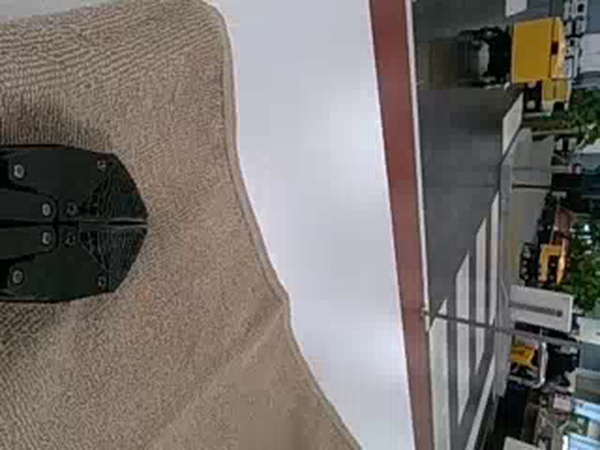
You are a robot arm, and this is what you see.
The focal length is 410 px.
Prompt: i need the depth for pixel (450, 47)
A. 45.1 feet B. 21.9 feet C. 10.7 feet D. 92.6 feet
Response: C

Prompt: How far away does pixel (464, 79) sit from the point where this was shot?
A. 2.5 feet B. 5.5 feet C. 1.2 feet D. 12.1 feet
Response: D

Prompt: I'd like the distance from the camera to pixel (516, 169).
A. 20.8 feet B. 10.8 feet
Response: A

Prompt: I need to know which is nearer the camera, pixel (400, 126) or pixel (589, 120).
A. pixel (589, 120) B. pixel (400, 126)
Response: B

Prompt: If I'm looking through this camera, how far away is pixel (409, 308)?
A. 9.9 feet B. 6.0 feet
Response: A

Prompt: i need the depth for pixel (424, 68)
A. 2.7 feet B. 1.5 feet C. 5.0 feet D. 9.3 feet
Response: D

